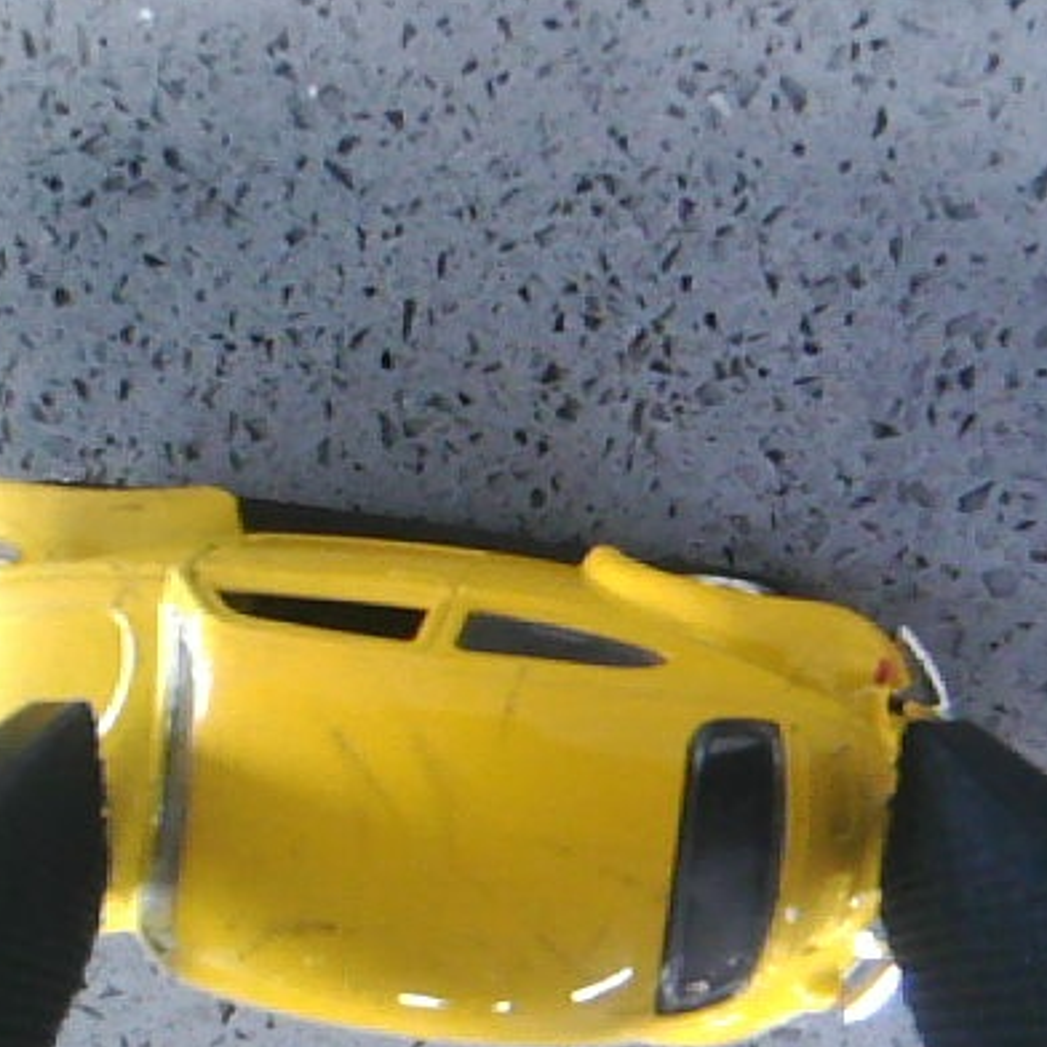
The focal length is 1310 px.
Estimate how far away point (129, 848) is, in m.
0.11
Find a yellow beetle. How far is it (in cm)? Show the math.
Position in the image: (444, 791)
Edges: (355, 1024), (427, 543)
Span in pixels = √((427 − 355)² + (1024 − 543)²) = 486 px
Real span ≈ 4.2 cm
Distance = focal length × real span / span in pixels = 1310 × 4.2 / 486 = 11.3 cm
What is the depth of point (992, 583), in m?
0.14
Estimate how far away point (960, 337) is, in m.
0.14
